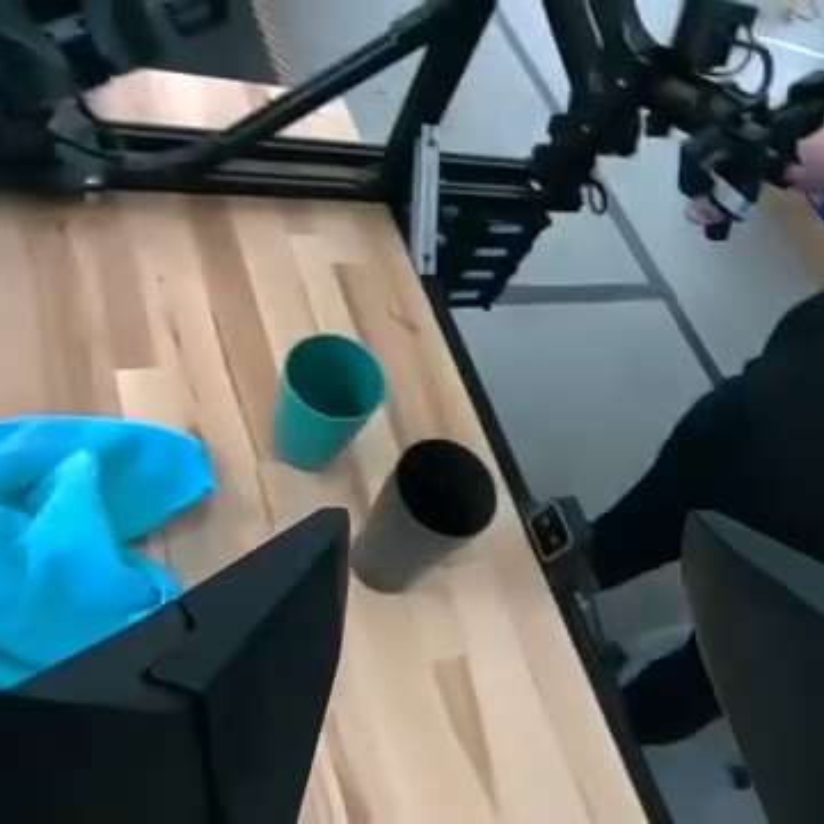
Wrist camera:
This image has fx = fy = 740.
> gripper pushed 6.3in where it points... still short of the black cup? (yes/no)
yes
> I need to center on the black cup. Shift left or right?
left
